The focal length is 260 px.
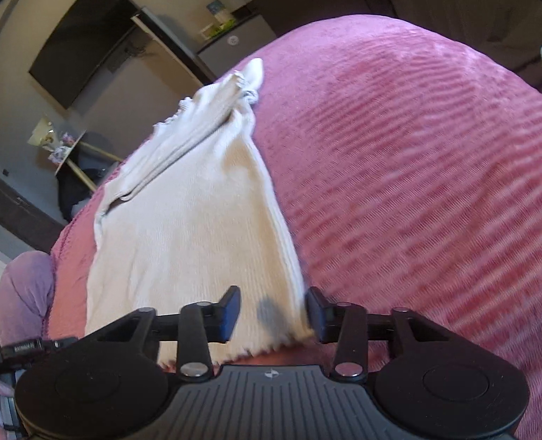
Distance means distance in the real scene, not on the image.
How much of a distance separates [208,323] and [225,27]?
1.567m

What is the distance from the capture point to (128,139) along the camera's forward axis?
189.4cm

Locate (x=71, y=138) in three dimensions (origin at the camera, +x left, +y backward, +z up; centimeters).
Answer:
(149.7, -148.9, 63.2)

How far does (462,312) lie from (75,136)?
249.5cm

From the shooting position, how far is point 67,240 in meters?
0.712

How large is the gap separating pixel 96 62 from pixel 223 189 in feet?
6.273

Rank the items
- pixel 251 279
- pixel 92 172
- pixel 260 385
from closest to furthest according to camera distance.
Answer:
pixel 260 385, pixel 251 279, pixel 92 172

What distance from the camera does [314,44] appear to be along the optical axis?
1.222ft

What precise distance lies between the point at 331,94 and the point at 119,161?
85.23 inches

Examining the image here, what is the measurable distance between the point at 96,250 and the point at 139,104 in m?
1.699

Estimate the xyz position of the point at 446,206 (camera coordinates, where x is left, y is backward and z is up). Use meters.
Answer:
(-0.110, -0.138, 0.010)

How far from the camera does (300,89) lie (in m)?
0.314

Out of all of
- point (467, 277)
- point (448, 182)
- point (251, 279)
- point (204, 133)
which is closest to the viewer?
point (467, 277)

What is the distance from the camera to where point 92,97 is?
154.9 centimetres

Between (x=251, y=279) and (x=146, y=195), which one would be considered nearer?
(x=251, y=279)

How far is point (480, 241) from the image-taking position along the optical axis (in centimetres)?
11.3

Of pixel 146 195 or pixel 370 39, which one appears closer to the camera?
pixel 370 39

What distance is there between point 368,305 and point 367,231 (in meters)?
0.050

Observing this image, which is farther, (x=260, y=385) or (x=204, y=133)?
(x=204, y=133)

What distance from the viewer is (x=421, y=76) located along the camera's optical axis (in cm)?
21.6

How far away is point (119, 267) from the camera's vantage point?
1.157 ft

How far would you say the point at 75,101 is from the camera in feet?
4.972

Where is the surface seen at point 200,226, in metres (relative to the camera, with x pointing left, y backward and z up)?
(0.077, -0.281, -0.007)
